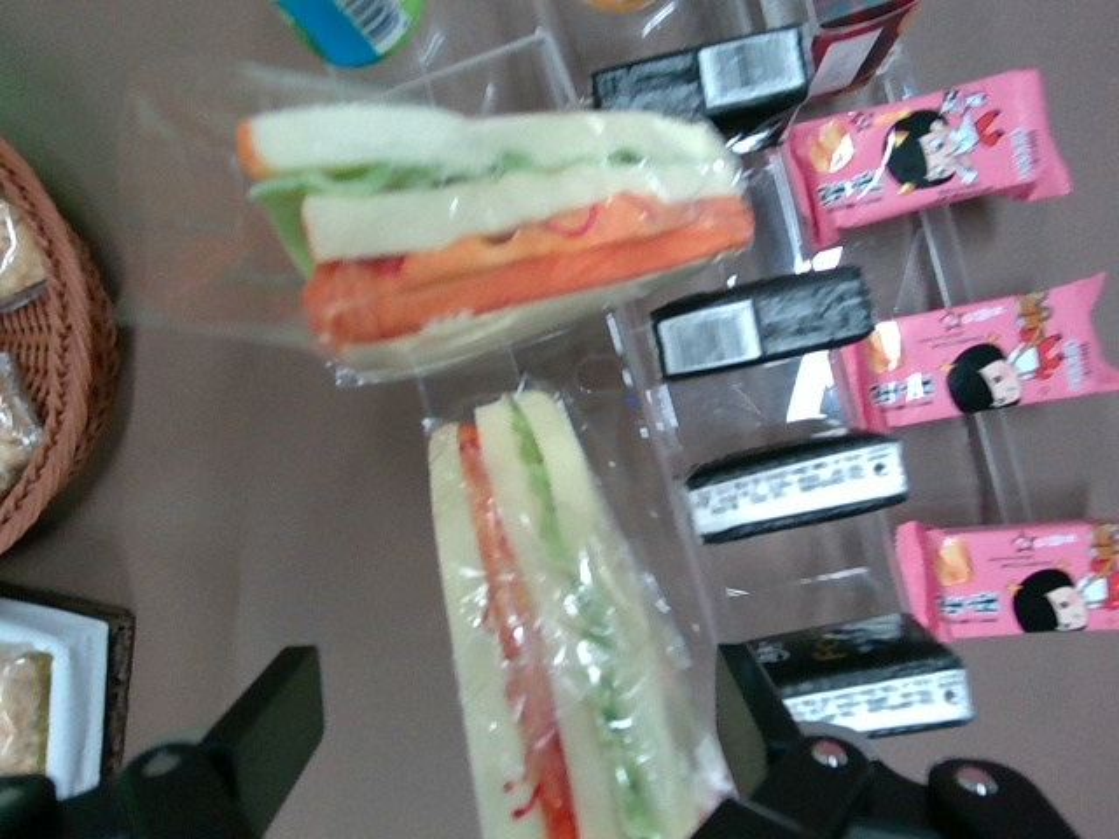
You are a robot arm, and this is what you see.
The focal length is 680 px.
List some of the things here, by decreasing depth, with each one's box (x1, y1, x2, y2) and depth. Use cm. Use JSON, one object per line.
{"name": "wrapped bread", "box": [0, 353, 42, 495], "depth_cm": 38.6}
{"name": "wrapped bread", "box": [0, 196, 45, 311], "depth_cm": 37.9}
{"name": "brown wicker basket", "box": [0, 138, 119, 552], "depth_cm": 35.9}
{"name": "pink snack package", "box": [897, 521, 1119, 641], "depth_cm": 29.9}
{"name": "pink snack package", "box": [785, 70, 1072, 248], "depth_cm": 29.6}
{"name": "pink snack package", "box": [843, 274, 1119, 428], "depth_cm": 28.9}
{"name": "small black box", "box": [748, 614, 972, 736], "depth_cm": 23.4}
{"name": "small black box", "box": [685, 432, 907, 544], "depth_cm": 23.1}
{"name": "small black box", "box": [650, 266, 874, 379], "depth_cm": 22.9}
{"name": "small black box", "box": [591, 26, 813, 152], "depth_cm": 22.5}
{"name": "wrapped sandwich", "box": [430, 392, 729, 839], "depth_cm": 15.3}
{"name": "wrapped sandwich", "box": [238, 103, 754, 372], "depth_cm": 14.9}

